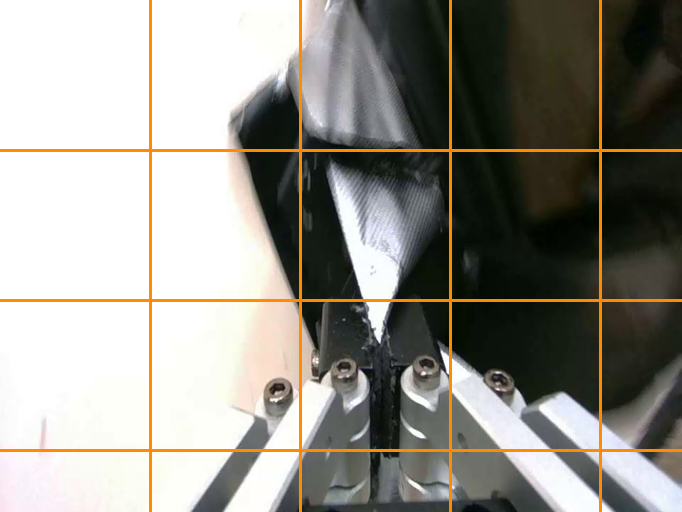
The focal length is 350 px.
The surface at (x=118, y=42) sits 26 cm from the camera.
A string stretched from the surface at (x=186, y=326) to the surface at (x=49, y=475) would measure 14 cm.
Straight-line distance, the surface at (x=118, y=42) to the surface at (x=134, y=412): 23 cm.
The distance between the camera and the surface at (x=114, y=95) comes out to 27 cm.
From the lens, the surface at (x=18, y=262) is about 26 cm away.
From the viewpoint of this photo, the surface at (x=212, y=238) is 31 cm away.
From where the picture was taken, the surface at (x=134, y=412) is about 31 cm away.
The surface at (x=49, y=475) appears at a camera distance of 29 cm.
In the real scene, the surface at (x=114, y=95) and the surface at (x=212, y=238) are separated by 11 cm, point to point.
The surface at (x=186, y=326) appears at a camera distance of 31 cm.
